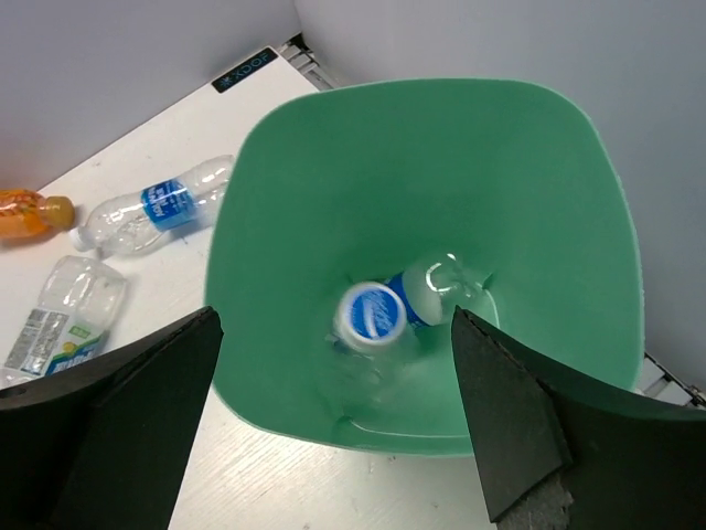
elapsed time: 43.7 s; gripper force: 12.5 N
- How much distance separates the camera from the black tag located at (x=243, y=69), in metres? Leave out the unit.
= 0.669
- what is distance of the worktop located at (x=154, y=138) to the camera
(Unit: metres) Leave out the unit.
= 0.636
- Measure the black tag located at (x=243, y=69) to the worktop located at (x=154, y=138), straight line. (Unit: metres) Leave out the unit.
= 0.174
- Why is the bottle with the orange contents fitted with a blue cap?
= Its cap isn't blue; it is a brownish-yellow colour.
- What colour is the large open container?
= The large open container is green.
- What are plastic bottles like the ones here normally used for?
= They are normally used for holding drinks such as water.
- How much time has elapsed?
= The elapsed time is 43.7 s.
